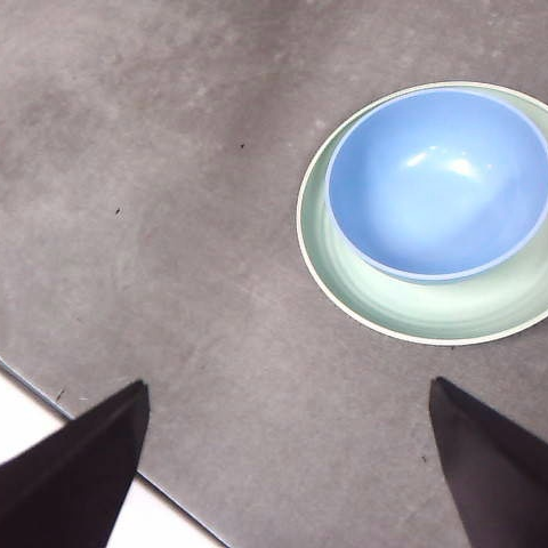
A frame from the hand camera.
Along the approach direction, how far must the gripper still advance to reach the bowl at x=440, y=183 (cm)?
27.4
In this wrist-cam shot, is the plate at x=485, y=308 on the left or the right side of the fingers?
right
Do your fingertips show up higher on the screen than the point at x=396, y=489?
yes
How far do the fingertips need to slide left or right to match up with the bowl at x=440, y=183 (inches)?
right: 4.4
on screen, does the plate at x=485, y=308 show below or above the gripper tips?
above
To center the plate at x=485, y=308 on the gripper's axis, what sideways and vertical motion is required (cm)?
right: 12.7, down: 7.1
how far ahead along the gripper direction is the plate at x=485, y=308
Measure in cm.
19.9
